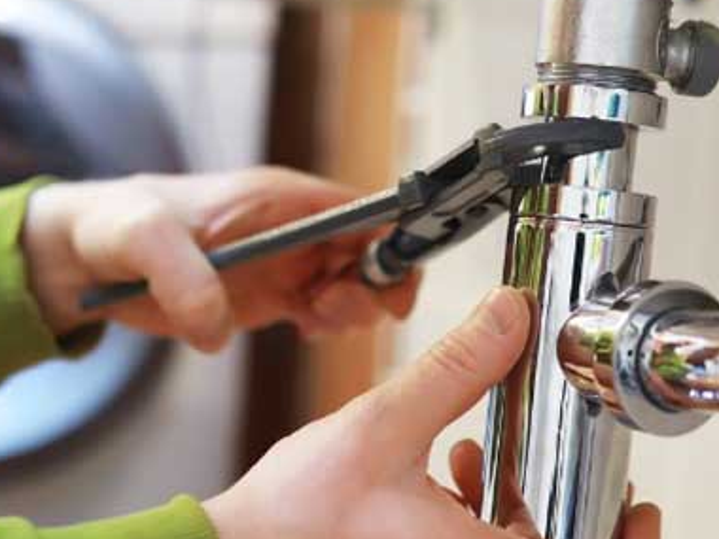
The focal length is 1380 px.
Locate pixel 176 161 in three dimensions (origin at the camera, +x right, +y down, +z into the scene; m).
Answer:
(-0.17, -0.10, 1.24)

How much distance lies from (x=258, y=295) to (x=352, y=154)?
25.6 inches

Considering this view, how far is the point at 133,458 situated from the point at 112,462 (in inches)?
0.8

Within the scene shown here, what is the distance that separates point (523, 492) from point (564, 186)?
8 centimetres

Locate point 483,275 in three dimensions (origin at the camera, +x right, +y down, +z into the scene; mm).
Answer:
(74, 3, 823)

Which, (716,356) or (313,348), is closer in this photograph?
(716,356)

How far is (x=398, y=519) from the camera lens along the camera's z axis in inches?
13.6

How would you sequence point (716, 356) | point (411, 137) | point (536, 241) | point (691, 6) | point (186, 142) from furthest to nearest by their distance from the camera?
1. point (186, 142)
2. point (411, 137)
3. point (691, 6)
4. point (536, 241)
5. point (716, 356)

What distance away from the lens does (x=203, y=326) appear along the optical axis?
57cm

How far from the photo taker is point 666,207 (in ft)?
2.04

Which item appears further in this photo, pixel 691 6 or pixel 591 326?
pixel 691 6

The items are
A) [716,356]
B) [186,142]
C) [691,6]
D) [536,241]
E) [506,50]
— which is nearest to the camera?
[716,356]

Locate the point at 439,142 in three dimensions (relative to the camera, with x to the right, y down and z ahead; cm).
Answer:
(5, -9, 94)

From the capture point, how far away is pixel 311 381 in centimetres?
130

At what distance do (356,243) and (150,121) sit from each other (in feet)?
2.20

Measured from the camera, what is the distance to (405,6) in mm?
1108

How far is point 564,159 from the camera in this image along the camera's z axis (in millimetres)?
337

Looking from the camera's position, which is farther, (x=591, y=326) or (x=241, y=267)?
(x=241, y=267)

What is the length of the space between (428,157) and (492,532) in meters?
0.65

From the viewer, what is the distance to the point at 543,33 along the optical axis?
0.34m

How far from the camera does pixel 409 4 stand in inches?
43.3

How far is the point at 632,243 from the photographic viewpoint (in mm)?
337

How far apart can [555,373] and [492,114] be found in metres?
0.52
